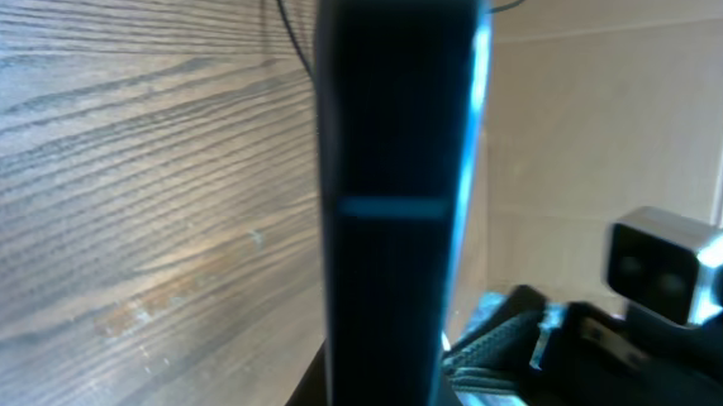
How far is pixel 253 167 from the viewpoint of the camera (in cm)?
31.7

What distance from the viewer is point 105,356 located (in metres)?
0.23

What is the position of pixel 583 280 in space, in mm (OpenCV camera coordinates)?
(498, 174, 925)

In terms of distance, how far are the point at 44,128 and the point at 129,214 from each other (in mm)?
61

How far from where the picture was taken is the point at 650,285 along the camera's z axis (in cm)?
19.1

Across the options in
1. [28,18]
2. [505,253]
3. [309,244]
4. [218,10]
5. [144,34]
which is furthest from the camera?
[505,253]

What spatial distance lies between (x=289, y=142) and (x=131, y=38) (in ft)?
0.48

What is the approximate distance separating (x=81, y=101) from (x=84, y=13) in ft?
0.15

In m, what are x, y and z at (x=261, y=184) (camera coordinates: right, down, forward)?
(-0.079, -0.015, 0.325)

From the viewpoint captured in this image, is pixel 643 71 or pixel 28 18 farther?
pixel 643 71

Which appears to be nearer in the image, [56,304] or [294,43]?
[56,304]

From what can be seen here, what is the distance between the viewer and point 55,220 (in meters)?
0.20

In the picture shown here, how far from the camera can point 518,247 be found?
0.98 m

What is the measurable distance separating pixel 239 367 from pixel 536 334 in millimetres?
219

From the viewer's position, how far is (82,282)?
0.21m

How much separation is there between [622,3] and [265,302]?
33.64 inches

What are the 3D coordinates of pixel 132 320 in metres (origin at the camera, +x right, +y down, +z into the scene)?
(-0.135, 0.070, 0.240)

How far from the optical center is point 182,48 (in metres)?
0.26

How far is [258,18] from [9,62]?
0.558ft

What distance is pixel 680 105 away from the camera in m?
0.77

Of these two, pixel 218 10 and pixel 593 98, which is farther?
pixel 593 98

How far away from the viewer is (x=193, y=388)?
281mm

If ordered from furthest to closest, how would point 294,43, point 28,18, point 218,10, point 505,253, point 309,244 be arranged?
point 505,253 > point 309,244 > point 294,43 > point 218,10 > point 28,18
